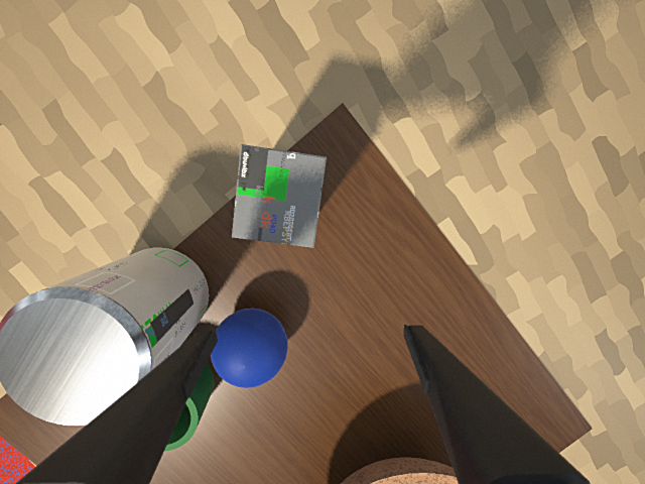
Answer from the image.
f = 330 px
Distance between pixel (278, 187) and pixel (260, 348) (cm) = 12.0 cm
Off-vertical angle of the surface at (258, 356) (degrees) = 66 deg
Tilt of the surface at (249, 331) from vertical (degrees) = 41 deg
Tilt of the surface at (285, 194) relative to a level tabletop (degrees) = 0 deg
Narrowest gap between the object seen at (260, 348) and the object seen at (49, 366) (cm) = 1.5 cm
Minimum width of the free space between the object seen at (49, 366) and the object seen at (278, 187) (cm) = 6.1 cm
